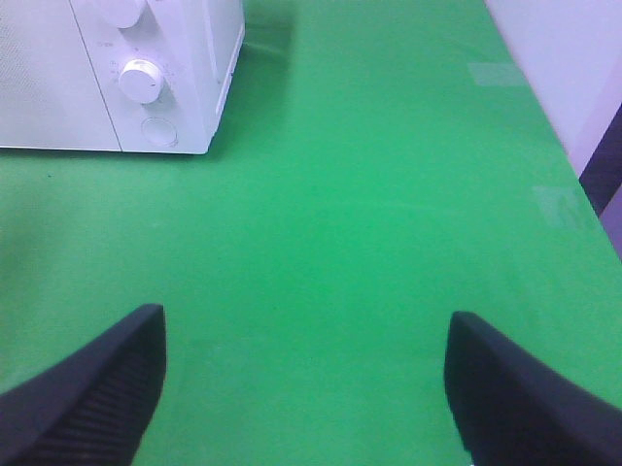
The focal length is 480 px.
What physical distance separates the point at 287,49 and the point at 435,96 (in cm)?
22.4

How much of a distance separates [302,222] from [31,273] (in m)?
0.246

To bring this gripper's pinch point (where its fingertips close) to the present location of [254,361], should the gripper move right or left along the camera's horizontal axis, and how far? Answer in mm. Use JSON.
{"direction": "left", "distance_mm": 44}

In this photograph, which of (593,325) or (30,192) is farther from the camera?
(30,192)

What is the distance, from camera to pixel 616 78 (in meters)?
0.508

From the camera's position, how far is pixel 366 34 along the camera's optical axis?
2.369 ft

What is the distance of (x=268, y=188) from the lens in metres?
0.505

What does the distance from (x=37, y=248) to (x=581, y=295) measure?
486 mm

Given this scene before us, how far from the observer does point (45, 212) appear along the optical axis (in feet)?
1.578

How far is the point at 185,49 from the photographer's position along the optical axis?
431 mm

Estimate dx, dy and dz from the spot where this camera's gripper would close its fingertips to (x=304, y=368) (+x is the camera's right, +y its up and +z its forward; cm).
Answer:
(-0.5, -8.6, 25.3)

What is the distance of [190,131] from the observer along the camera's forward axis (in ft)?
1.626

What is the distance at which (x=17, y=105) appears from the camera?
47.5 cm

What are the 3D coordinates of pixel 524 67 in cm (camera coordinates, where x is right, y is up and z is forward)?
(29.0, 20.1, 66.8)

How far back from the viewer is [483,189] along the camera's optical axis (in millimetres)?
507

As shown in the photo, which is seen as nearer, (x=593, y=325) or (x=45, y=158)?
(x=593, y=325)

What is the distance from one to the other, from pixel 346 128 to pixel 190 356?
0.317m

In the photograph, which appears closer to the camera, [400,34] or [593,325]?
[593,325]

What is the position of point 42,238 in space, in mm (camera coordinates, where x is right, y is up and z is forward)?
(-252, -22, 460)

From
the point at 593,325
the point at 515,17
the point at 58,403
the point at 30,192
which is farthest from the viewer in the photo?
the point at 515,17

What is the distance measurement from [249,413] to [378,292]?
0.145 meters

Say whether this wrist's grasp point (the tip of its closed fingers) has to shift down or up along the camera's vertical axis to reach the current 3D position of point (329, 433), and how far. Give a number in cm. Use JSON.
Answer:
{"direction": "down", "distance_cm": 12.1}

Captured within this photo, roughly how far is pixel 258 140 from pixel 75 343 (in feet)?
0.925

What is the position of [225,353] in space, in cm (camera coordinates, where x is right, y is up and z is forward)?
(-6.7, -10.9, 38.1)

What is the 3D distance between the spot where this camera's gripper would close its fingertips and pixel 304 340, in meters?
0.277

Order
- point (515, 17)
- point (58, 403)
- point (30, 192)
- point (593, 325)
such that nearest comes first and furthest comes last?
point (58, 403) → point (593, 325) → point (30, 192) → point (515, 17)

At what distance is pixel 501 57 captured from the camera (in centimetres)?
68.2
